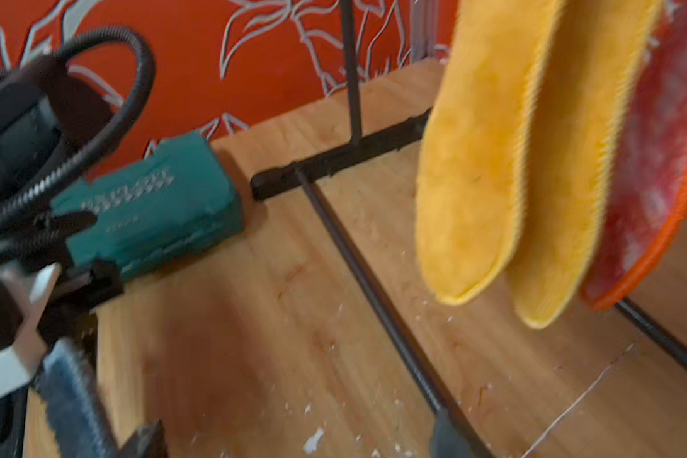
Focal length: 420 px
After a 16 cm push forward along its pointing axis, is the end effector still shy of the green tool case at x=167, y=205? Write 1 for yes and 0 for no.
1
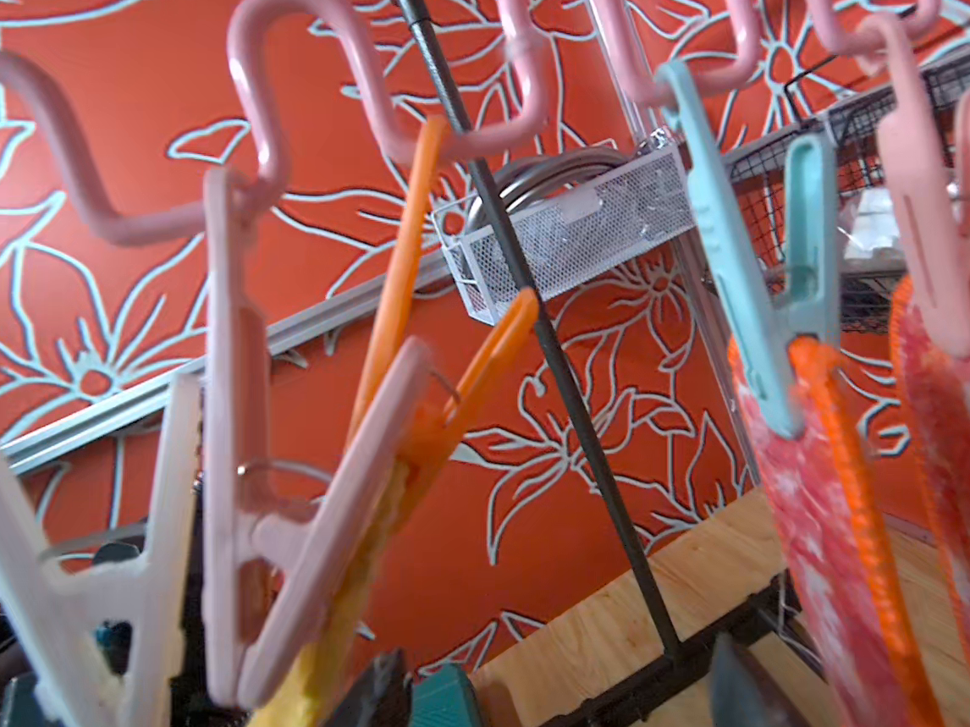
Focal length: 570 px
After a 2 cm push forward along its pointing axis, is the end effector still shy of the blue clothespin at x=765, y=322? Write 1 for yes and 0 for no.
1
